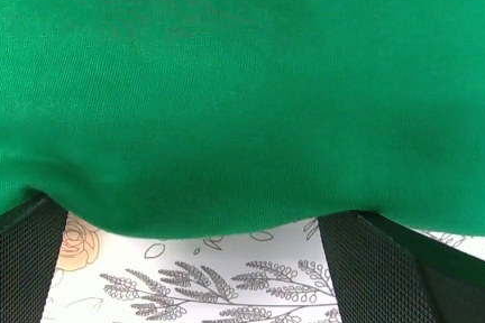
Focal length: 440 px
Query: Is the gripper pointing at the green shirt at [183, 51] tightly enough, meaning within 2.9 centimeters? Write 1 for yes and 0 for no.
Result: 0
Query: how much further forward from the fingertips to the green shirt at [183, 51]
Roughly is fine.
Result: about 2 centimeters
